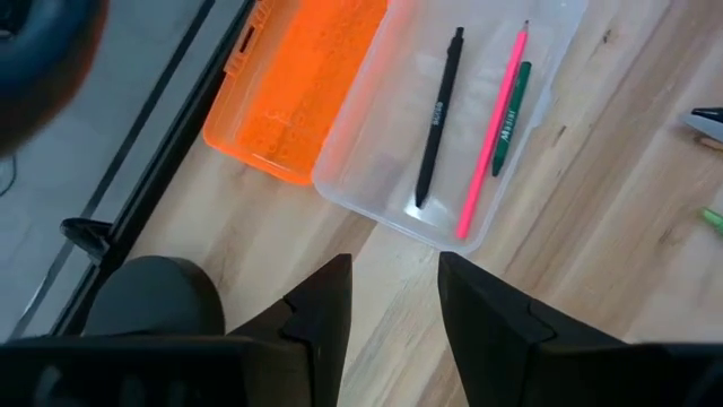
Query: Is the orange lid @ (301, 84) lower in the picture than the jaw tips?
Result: nope
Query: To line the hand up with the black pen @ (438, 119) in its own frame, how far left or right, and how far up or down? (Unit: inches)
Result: 1.8in to the right, 0.9in up
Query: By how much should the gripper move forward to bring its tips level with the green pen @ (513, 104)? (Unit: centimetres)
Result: about 17.5cm
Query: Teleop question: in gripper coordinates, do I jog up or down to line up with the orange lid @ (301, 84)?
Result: up
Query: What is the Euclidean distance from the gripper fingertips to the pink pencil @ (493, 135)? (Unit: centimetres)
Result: about 19.0cm
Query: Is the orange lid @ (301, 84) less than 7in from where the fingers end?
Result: nope
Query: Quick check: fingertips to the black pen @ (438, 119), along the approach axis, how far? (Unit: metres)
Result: about 0.188m
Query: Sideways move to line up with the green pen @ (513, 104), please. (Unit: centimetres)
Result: 9.7cm to the right
